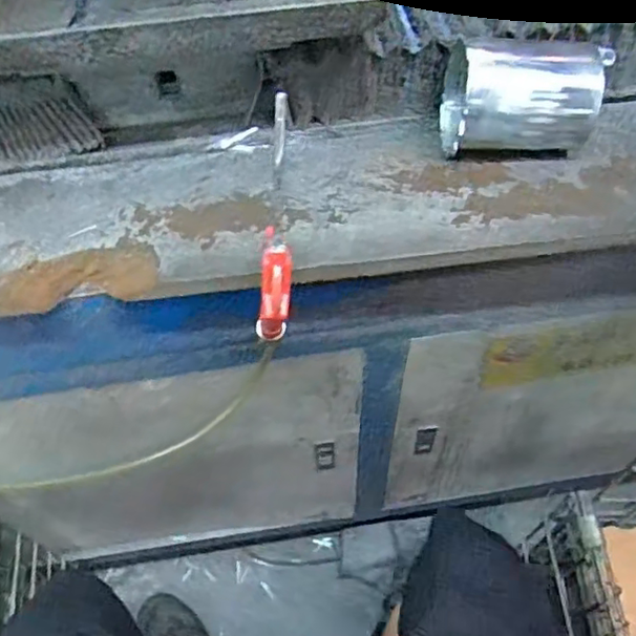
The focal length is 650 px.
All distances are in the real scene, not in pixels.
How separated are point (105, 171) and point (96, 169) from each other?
11 mm

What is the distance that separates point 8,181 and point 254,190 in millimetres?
228

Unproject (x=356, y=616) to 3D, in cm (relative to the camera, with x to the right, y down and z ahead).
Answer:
(6.5, 50.4, 109.7)

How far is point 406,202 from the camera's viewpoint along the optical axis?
539 millimetres

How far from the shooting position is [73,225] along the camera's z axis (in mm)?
539

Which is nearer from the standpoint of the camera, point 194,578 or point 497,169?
point 497,169

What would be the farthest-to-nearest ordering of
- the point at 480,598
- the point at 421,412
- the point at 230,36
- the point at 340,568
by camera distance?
1. the point at 340,568
2. the point at 421,412
3. the point at 480,598
4. the point at 230,36

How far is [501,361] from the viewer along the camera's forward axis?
703 millimetres

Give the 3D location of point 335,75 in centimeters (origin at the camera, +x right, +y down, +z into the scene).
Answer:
(1.5, -21.4, 57.3)

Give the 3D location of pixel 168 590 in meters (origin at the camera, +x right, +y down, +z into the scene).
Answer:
(-0.262, 0.477, 1.137)

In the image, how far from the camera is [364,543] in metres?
1.152

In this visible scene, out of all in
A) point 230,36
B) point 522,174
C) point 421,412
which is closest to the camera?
point 230,36

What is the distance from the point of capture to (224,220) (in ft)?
1.752

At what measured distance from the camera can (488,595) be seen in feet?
2.040

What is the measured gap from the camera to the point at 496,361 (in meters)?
0.702

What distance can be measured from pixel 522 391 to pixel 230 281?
43.8 cm

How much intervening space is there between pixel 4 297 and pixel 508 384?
536 mm

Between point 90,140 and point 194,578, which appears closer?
point 90,140

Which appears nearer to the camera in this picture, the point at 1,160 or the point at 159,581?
the point at 1,160

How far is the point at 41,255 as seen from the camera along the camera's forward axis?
0.512m

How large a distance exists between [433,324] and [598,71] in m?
0.254

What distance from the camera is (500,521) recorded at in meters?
1.258

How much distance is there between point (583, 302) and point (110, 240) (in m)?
0.427
